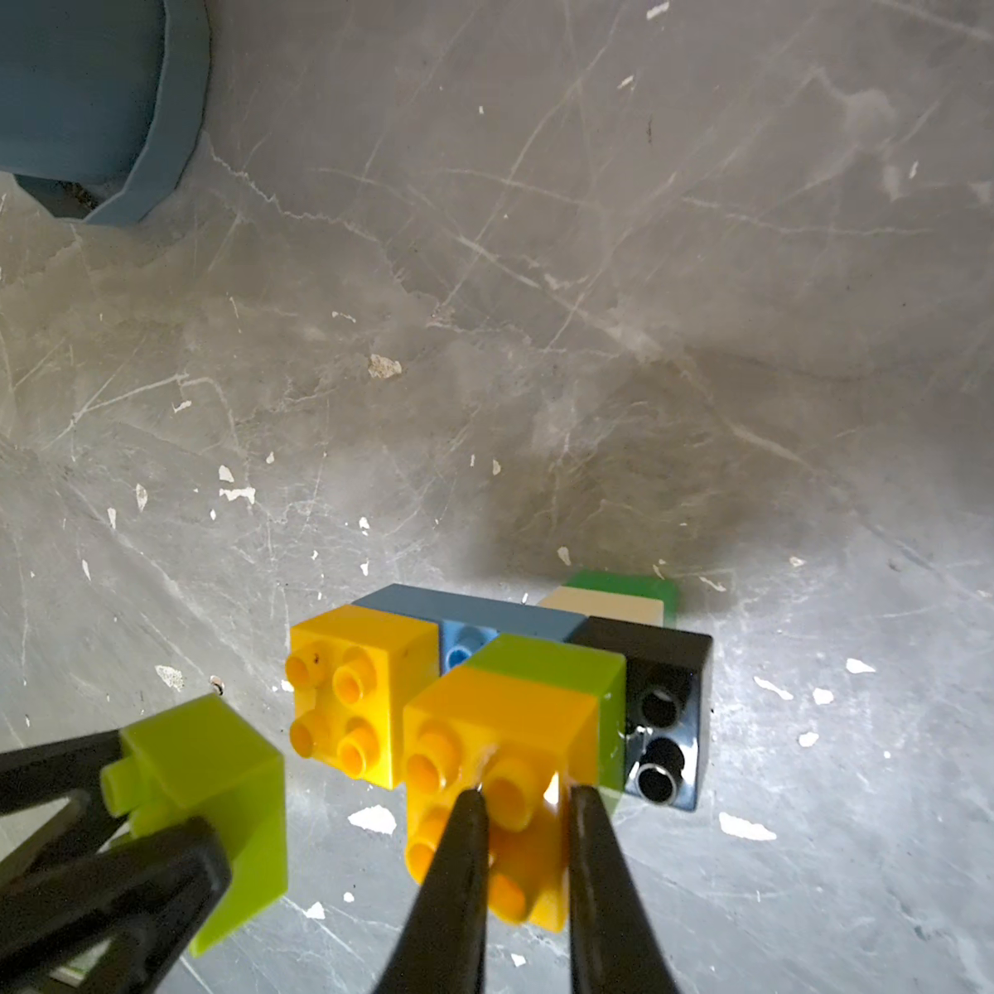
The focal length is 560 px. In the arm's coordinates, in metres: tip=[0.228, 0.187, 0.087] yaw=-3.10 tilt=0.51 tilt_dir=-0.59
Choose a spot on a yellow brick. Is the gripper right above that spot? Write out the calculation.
Yellow brick: at (364, 657)
Going straight down, the gripper lands at: (524, 815)
Error right in the picture ≈ -0.042 m
Error up in the picture ≈ 0.015 m
Picture right, in the arm's axes = (cos(yaw), sin(yaw)) = (cos(-3.10), sin(-3.10)) = (-0.999, -0.042)
Picture up, in the arm's axes = (-sin(yaw), cos(yaw)) = (0.042, -0.999)
Move = error right × picture right + error up × picture up = -0.042 × (-0.999, -0.042) + 0.015 × (0.042, -0.999) = (0.043, -0.013) m
Goal = tip + move = (0.228, 0.187) + (0.043, -0.013) = (0.271, 0.174) m
Length of the move = √(0.043² + (-0.013)²) = 0.045 m
Lined up (within 0.02 m)? 0.045 ≥ 0.02, so no
